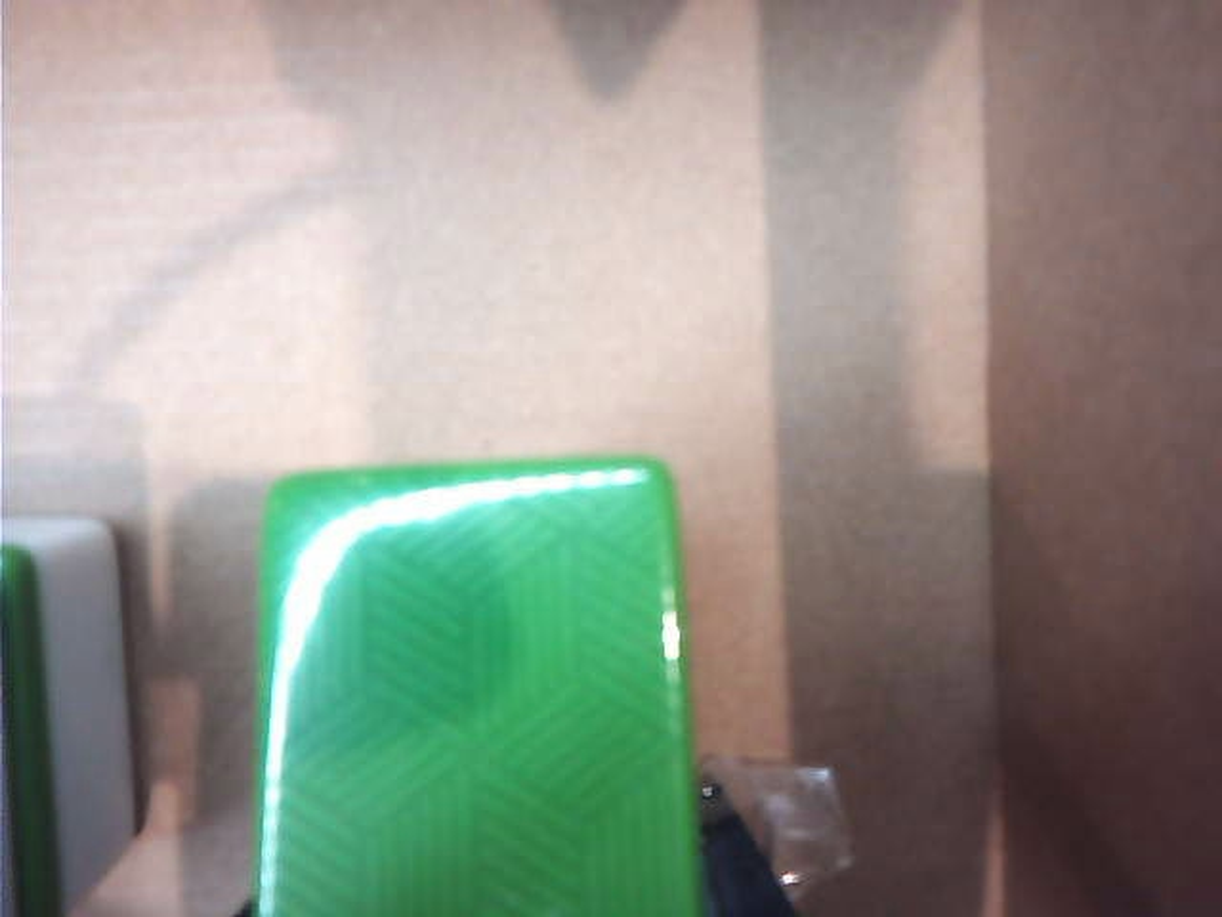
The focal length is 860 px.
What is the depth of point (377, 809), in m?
0.060
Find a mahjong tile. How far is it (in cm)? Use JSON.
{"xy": [480, 690], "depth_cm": 6.0}
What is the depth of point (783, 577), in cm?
11.1
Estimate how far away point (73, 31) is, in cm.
10.0
